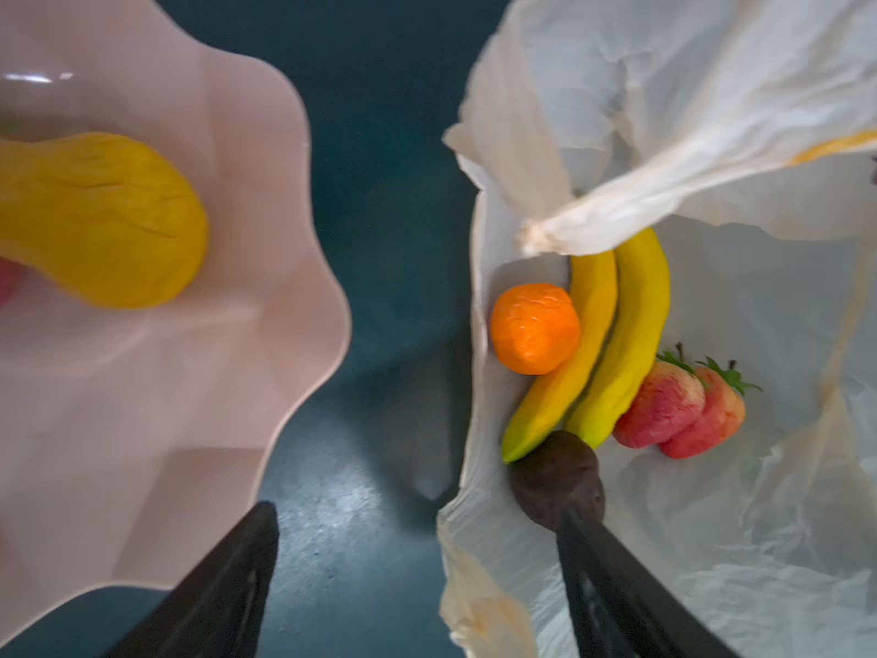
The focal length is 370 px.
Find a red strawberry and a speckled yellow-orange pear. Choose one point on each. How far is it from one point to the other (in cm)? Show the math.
Red strawberry: pixel (716, 426), depth ≈ 29.3 cm
Speckled yellow-orange pear: pixel (80, 206), depth ≈ 12.7 cm
Gap in the image plane ≈ 37.3 cm
Depth gap = 29.3 - 12.7 = 16.6 cm
Total distance = √(gap in the image plane² + depth gap²) = √(37.3² + 16.6²) = 40.8 cm
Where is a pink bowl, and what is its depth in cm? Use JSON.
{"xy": [91, 426], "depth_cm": 17.1}
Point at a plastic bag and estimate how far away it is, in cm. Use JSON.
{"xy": [716, 522], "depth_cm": 29.6}
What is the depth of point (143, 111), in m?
0.165
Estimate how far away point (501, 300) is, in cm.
24.6
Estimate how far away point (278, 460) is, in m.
0.213
